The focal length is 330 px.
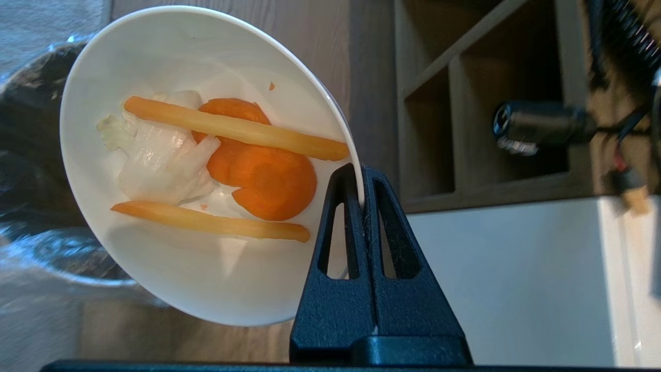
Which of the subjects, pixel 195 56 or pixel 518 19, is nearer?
pixel 195 56

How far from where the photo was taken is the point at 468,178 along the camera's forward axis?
382mm

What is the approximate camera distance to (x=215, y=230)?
0.147 metres

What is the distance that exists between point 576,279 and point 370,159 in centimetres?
44.3

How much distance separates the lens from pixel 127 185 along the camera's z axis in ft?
0.457

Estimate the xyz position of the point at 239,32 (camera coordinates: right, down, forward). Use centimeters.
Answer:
(-3.0, -4.9, 10.4)

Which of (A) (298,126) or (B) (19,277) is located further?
(B) (19,277)

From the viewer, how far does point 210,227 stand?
5.76 inches

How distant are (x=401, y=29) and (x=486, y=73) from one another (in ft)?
0.742

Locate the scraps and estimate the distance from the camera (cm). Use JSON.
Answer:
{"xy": [243, 159], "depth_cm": 14.3}

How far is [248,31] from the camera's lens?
9.9cm

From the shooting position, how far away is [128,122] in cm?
13.4

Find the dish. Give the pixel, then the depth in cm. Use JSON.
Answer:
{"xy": [171, 279], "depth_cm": 14.3}

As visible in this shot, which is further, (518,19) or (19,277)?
(19,277)

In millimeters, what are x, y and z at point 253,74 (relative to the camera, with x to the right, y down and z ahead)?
(-32, -45, 132)

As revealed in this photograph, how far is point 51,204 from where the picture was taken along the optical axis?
27.1 cm

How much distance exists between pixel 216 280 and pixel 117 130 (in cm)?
7.5

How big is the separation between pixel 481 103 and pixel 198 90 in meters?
0.359

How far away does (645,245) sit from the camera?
23.8 centimetres
